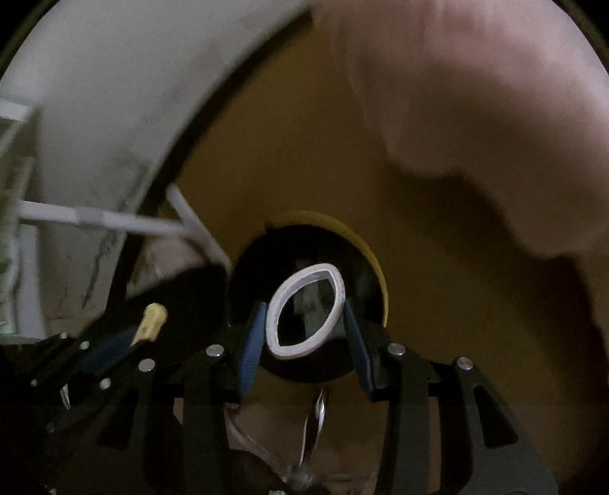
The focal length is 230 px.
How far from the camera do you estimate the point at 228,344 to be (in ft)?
0.269

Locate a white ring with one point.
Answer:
(305, 312)

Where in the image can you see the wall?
[95, 114]

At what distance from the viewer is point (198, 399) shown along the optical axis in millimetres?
51
